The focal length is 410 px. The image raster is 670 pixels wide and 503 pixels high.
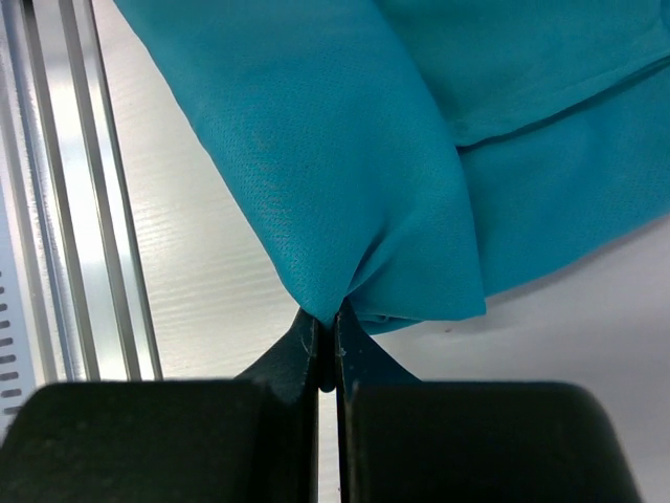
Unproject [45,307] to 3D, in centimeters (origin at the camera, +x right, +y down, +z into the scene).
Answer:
(-18.0, 3.4, 25.3)

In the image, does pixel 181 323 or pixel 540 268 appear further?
pixel 181 323

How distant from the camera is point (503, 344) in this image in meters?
0.18

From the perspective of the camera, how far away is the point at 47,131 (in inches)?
10.00

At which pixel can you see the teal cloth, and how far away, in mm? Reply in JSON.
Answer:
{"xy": [419, 158], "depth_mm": 147}

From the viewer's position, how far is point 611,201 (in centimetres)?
16.2

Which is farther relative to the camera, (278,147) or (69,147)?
(69,147)

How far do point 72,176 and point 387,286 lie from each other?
21.3 centimetres

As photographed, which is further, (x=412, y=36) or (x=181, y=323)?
(x=181, y=323)

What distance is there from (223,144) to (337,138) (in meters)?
0.04

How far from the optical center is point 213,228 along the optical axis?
0.22 meters

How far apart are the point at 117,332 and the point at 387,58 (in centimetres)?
21.0

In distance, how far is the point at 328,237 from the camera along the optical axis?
0.424ft

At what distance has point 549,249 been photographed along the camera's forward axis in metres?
0.17

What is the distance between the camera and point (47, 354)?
253mm

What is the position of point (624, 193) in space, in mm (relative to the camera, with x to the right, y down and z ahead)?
(116, -23, 161)

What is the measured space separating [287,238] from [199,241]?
0.373ft

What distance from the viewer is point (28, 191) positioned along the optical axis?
0.839ft
